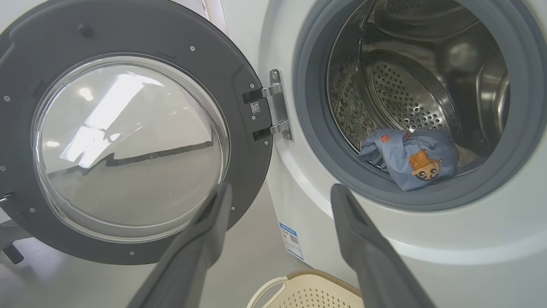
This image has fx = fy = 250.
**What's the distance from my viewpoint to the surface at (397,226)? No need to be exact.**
40 cm

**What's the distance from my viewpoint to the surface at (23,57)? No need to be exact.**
30 cm

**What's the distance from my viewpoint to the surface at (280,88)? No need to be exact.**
44 cm

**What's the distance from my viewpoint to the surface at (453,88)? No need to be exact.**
53 cm

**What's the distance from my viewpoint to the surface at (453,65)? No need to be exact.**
51 cm

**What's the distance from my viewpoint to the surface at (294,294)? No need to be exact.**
49 cm

